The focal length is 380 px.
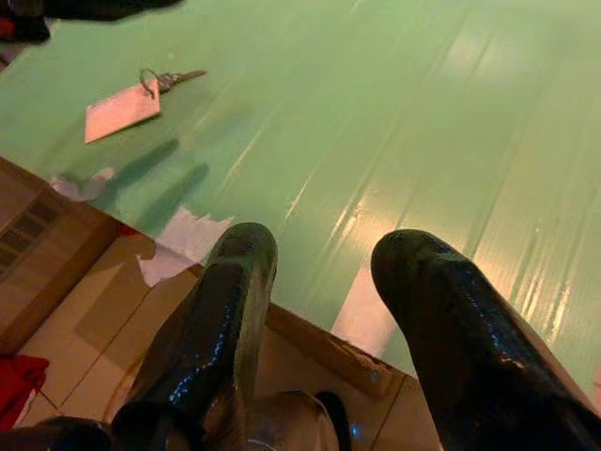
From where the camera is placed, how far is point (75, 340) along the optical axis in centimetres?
81.5

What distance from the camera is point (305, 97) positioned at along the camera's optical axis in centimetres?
31.8

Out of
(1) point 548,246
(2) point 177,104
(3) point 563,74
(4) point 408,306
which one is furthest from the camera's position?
(2) point 177,104

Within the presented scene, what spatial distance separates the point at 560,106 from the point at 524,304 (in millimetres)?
153

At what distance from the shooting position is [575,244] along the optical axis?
0.720ft

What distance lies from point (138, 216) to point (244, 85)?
14.8 centimetres

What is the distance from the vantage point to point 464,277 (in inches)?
2.75

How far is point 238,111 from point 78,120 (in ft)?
0.518

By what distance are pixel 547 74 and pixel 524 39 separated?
0.141ft

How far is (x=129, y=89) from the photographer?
36.0 cm

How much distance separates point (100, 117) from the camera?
0.349 m

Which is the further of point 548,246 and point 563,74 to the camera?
point 563,74

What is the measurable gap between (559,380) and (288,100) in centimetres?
29.4

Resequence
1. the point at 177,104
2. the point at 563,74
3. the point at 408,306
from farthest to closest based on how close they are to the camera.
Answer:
the point at 177,104, the point at 563,74, the point at 408,306

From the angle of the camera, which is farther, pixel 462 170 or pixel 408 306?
pixel 462 170

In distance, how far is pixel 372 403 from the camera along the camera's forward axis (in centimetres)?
67.4

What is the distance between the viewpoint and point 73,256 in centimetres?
83.3

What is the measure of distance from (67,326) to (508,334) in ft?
3.171

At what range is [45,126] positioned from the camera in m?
0.361

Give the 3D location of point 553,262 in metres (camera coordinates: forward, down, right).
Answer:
(0.217, 0.024, 0.145)

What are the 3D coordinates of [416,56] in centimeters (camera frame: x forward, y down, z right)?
(31.9, -13.8, 9.8)

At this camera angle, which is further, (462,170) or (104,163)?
(104,163)

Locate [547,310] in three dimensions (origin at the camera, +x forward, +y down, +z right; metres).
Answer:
(0.205, 0.048, 0.134)
